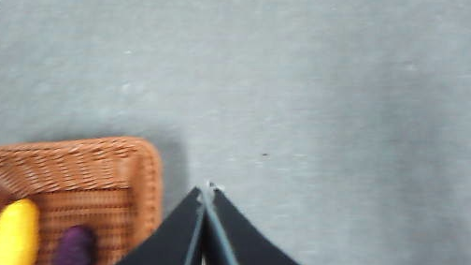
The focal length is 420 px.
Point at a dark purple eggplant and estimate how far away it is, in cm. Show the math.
Pixel: (74, 248)
Edges: (54, 249), (96, 249)
Size in the image = 96 - 54 = 42 px
Physical size ≈ 3.7 cm
Distance from the camera = focal length * physical size / size in the image = 420 * 3.7 / 42 = 37.0 cm
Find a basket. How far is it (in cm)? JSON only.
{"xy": [52, 173], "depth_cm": 43.0}
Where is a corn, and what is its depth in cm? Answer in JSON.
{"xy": [9, 241], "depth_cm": 38.3}
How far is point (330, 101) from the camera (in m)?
0.503
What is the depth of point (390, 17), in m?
0.561
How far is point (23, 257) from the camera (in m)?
0.380
